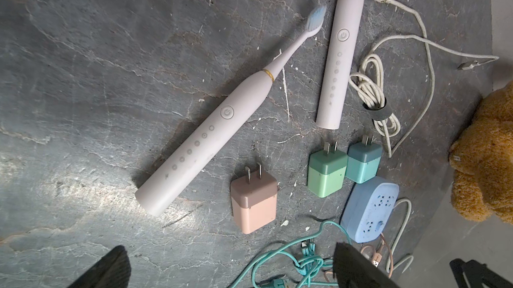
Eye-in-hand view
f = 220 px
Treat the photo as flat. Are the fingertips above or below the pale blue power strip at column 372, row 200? Below.
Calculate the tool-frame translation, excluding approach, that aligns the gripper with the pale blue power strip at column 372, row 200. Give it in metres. 0.203 to the right, 0.135 down
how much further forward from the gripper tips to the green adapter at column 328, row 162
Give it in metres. 0.146
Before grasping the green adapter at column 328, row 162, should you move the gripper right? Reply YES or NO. YES.
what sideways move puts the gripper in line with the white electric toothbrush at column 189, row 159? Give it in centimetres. 3.2 to the left
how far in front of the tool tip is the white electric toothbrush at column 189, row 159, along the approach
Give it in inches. 2.9
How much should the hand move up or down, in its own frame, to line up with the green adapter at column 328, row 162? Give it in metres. 0.049 down
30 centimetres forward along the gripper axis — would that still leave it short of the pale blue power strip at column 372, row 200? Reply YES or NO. NO.
